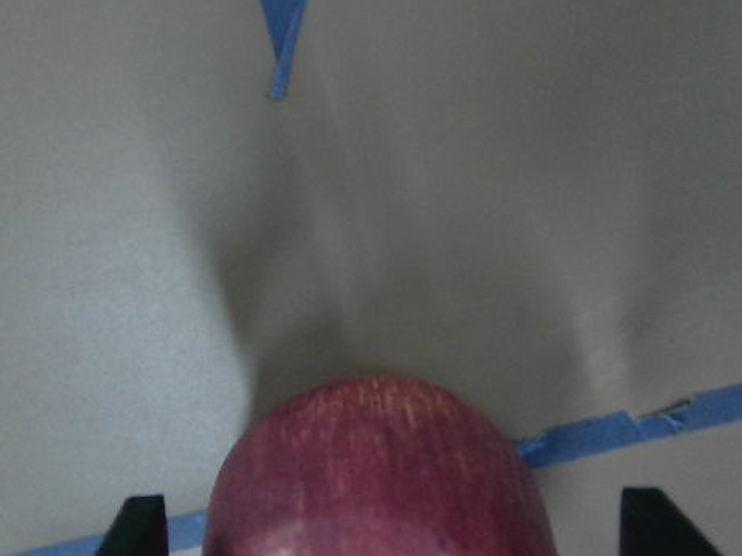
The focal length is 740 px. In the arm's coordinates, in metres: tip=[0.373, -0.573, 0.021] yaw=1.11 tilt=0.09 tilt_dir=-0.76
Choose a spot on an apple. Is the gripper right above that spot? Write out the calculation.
Apple: at (382, 513)
Spot straight below the gripper: (384, 457)
Offset right in the picture ≈ -0.002 m
Offset up in the picture ≈ 0.018 m (measured in the arm's xy plane; from this camera angle, the point appears below the landing spot)
Picture right, in the arm's axes = (cos(yaw), sin(yaw)) = (cos(1.11), sin(1.11)) = (0.445, 0.896)
Picture up, in the arm's axes = (-sin(yaw), cos(yaw)) = (-0.896, 0.445)
Move = offset right × picture right + offset up × picture up = -0.002 × (0.445, 0.896) + 0.018 × (-0.896, 0.445) = (-0.017, 0.006) m
Goal = tip + move = (0.373, -0.573) + (-0.017, 0.006) = (0.356, -0.567) m
Distance to move = √((-0.017)² + 0.006²) = 0.018 m
Lined up (within 0.02 m)? 0.018 < 0.02, so yes
